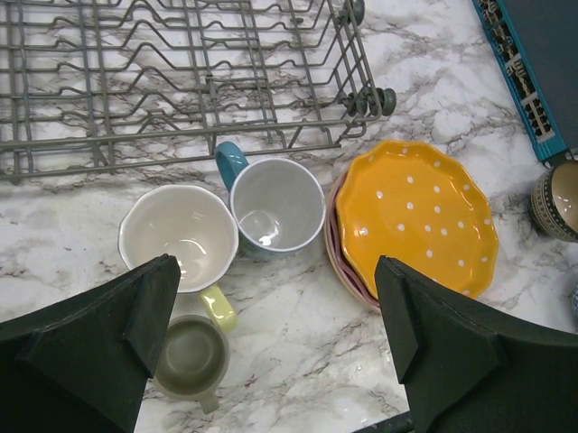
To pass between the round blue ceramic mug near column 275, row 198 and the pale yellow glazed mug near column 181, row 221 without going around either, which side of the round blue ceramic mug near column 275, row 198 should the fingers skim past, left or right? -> left
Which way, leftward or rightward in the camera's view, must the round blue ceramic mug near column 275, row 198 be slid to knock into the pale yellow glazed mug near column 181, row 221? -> leftward
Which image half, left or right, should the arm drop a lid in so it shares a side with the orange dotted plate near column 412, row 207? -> right
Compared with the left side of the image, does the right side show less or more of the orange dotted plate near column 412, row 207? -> more
